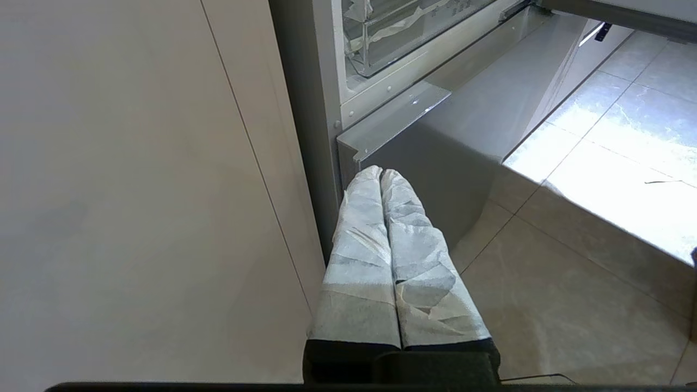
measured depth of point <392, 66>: 526 millimetres
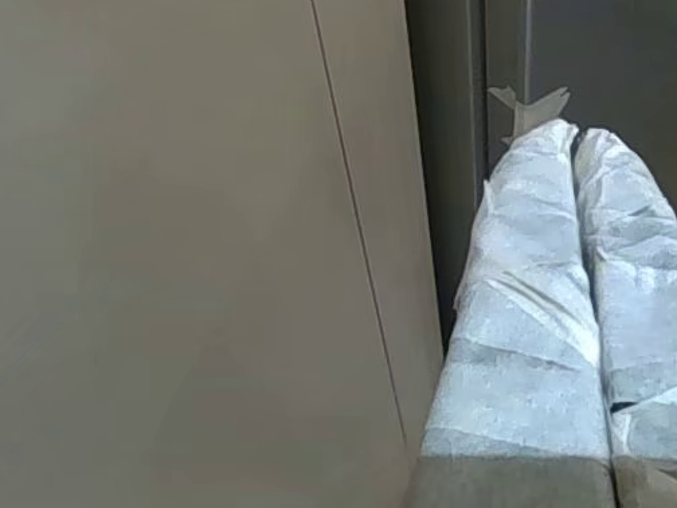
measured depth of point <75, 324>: 591 millimetres
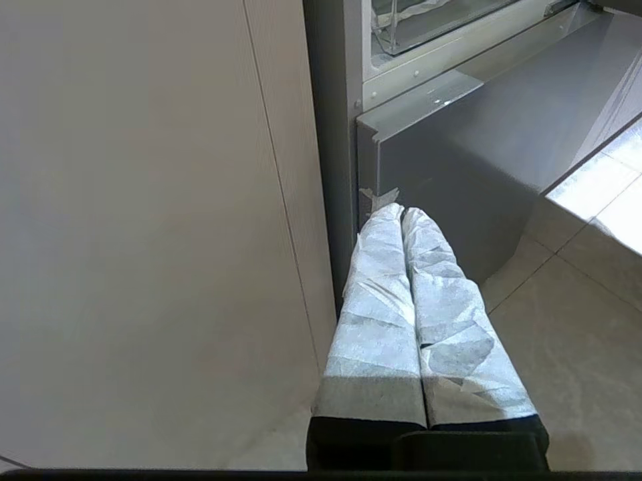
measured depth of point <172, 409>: 758 millimetres
